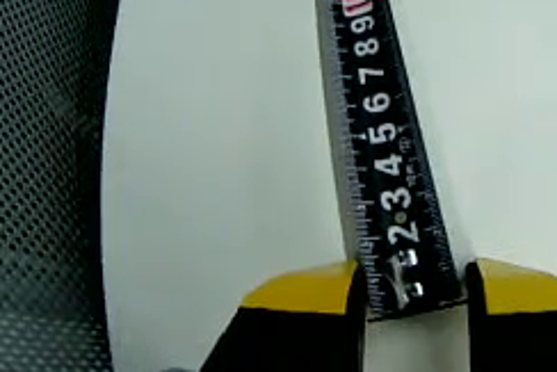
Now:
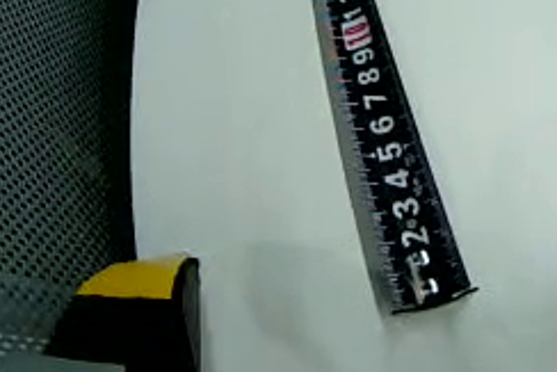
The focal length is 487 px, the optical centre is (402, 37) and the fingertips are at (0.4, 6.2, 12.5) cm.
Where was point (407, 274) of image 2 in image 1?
[390, 275]
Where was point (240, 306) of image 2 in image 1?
[214, 291]
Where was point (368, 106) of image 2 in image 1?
[363, 80]
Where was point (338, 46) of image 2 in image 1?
[336, 12]
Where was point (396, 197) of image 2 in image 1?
[385, 186]
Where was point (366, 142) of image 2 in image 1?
[357, 121]
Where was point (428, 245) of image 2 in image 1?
[416, 243]
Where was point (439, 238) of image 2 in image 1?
[430, 237]
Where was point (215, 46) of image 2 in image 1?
[208, 6]
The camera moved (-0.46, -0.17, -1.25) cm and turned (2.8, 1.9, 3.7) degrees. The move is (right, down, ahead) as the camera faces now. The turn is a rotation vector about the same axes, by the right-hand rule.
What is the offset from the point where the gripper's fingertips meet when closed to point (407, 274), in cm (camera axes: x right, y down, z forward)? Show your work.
Same point in image 1: (390, 275)
Lens distortion: too large to triangulate
Depth by eye ≈ 12.9 cm
Right of the camera ≈ 0.1 cm
Down from the camera ≈ 6.9 cm
From the fingertips = (right, down, depth) - fingertips = (0.1, 6.9, 12.9) - (0.4, 6.2, 12.5) = (-0.3, 0.7, 0.4) cm
Between the fingers? yes
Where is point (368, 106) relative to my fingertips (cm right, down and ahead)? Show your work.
Same point in image 1: (363, 80)
Lens distortion: small
With the camera's turn undone = (363, 80) rotated by (-2.8, -1.9, -3.7) degrees = (350, 107)
Shift in x = 350 - 368 = -18 px
Pixels from centre = 350 - 402 = -52 px
Depth = (focal length * move right - pixels from centre * move ahead) / shift = (487 * (-0.46) - (-52) * (-1.25)) / (-18) = (-224.02 - 65) / (-18) = -289.02 / (-18) = 16.1 cm
Right of the camera = (x - centre x) * depth / focal length = (368 - 402) * 16.1 / 487 = -1.1 cm
Down from the camera = (y - centre y) * depth / focal length = (106 - 37) * 16.1 / 487 = 2.3 cm
From the fingertips = (right, down, depth) - fingertips = (-1.1, 2.3, 16.1) - (0.4, 6.2, 12.5) = (-1.5, -3.9, 3.6) cm
Between the fingers? no
